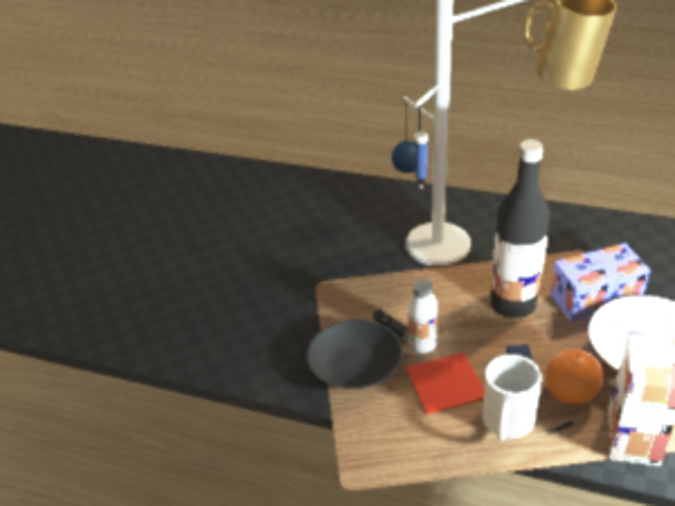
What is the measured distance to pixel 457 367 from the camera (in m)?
1.231

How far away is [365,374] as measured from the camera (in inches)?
48.56

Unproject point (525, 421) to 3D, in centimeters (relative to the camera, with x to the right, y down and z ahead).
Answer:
(26.2, 23.6, 111.1)

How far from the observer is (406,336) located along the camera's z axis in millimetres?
1282

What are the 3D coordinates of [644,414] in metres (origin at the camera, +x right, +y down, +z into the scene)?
(0.392, 0.207, 1.019)

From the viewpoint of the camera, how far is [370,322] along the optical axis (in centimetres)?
128.6

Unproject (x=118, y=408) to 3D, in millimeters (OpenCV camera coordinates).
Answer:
(-584, 414, 2114)

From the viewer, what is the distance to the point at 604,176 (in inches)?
109.38

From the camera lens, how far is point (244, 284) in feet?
4.670

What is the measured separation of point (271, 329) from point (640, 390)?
1.945ft

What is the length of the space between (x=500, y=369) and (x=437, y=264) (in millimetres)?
323

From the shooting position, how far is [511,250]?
122.8cm

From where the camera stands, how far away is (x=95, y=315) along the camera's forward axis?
138.5 centimetres

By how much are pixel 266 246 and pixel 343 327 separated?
11.29 inches

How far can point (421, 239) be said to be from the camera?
146.5 centimetres
